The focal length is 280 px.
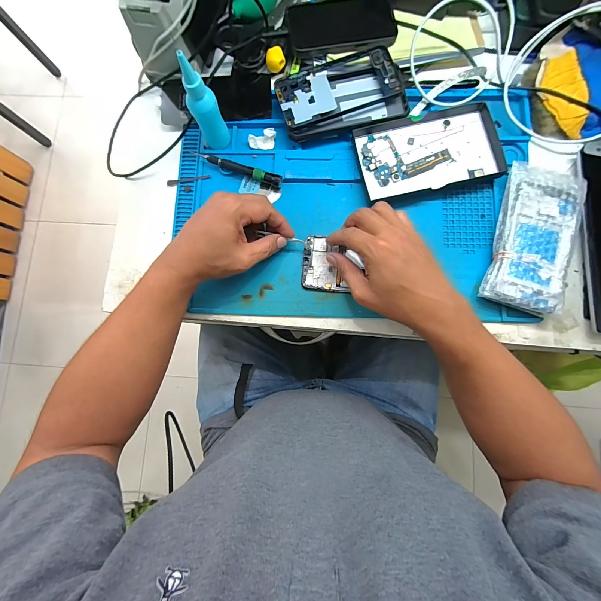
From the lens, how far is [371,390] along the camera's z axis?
0.522 meters

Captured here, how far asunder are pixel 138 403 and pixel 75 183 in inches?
58.49

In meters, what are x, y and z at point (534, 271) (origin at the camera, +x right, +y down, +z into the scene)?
(0.282, -0.035, 0.337)

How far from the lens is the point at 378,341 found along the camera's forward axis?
55.6 centimetres

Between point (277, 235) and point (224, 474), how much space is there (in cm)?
26.5

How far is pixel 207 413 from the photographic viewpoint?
540mm

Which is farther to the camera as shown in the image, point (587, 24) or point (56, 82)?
point (56, 82)

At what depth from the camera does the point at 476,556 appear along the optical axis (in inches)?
8.27

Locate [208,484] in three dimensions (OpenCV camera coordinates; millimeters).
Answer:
(-88, 175, 267)

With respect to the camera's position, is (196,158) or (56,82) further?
(56,82)

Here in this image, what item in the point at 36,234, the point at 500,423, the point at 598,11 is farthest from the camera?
the point at 36,234

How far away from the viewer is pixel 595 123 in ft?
1.226

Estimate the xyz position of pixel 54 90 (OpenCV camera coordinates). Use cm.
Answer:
(-126.0, -107.6, 143.0)

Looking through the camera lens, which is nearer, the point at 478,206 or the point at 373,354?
the point at 478,206

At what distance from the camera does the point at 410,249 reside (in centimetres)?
27.8

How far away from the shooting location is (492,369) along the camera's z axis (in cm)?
27.3

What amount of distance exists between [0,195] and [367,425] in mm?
1642

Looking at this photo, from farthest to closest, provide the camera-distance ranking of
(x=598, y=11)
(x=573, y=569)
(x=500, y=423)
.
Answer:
(x=598, y=11) > (x=500, y=423) > (x=573, y=569)

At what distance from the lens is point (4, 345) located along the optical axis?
120.4 centimetres

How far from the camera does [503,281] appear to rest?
33.4 centimetres

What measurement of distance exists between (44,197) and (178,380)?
1.045 meters

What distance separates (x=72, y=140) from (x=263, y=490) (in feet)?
5.688

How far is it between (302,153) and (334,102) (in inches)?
2.99
